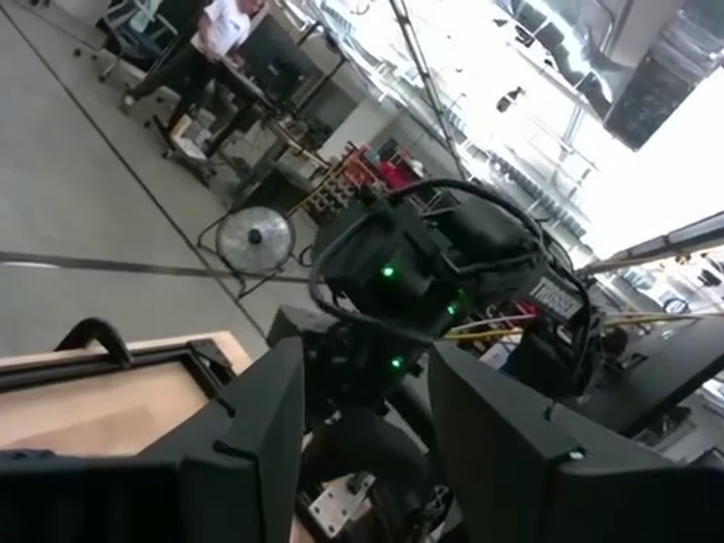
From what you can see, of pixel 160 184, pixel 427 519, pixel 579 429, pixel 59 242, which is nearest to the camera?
pixel 579 429

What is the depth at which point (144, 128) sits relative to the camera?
411.5 centimetres

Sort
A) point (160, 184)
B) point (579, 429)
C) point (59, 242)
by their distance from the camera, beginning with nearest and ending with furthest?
point (579, 429) < point (59, 242) < point (160, 184)

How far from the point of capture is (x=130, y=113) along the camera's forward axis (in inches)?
162.32

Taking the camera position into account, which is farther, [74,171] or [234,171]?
[234,171]

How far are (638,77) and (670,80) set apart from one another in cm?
24.7

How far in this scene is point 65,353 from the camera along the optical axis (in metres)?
0.527

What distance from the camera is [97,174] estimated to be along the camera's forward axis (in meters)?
2.880

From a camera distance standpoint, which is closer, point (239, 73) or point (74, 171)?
point (74, 171)

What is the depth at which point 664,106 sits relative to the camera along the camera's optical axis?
10.442ft

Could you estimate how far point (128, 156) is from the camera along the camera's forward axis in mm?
3432

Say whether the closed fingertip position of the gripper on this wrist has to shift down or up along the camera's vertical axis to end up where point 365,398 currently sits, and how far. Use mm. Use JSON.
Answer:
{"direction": "down", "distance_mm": 75}

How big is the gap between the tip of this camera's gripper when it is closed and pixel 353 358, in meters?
0.246

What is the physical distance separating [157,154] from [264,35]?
4.270 feet

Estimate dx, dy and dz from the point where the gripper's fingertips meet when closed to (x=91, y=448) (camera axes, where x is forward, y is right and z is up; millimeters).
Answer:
(358, -274, -158)

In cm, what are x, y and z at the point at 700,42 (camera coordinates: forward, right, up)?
(269.8, 178.2, 120.8)

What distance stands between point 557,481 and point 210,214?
3.919 meters

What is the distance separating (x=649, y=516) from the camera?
0.046 meters

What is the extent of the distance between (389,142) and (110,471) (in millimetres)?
5204

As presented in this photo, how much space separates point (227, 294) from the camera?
9.787 feet

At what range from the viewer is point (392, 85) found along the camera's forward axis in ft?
16.258

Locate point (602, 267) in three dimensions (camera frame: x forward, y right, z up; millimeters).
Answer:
(4773, 2264, 35)

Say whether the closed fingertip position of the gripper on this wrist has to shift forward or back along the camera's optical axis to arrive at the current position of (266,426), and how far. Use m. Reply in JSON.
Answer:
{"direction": "back", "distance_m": 0.044}

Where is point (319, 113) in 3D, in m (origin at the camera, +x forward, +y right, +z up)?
(5.060, -0.456, 1.635)

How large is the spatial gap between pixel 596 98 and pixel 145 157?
342.5cm

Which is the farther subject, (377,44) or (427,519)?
(377,44)

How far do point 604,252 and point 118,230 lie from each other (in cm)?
423.2
